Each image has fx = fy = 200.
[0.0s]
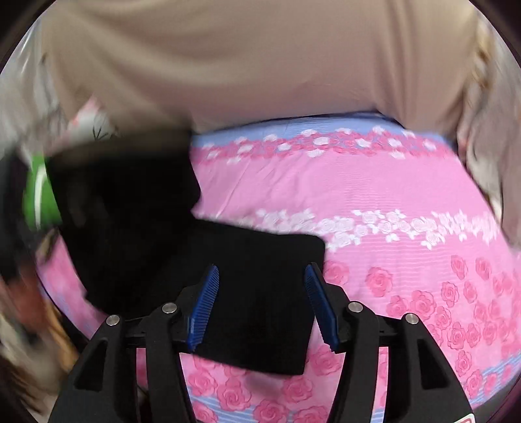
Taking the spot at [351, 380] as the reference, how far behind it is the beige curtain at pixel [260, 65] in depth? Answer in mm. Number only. 351
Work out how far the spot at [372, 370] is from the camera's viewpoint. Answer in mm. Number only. 42
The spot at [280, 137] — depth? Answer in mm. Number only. 451
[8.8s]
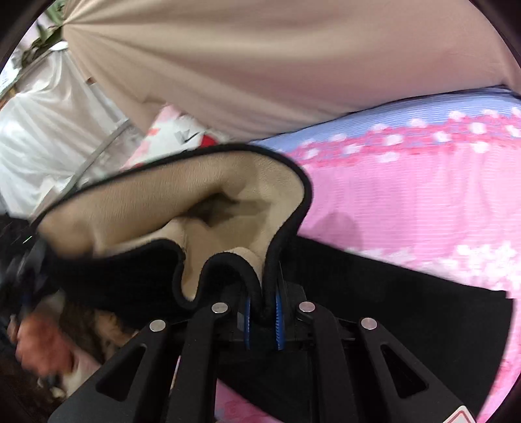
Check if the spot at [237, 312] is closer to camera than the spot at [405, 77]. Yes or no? Yes
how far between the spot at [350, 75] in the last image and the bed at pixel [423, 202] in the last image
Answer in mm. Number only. 315
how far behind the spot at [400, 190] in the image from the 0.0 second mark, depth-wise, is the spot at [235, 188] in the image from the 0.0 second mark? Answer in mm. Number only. 79
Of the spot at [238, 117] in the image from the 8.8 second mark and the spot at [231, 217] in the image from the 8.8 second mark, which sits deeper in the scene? spot at [238, 117] in the image from the 8.8 second mark
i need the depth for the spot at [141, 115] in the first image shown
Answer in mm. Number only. 585
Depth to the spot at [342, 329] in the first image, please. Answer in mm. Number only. 64
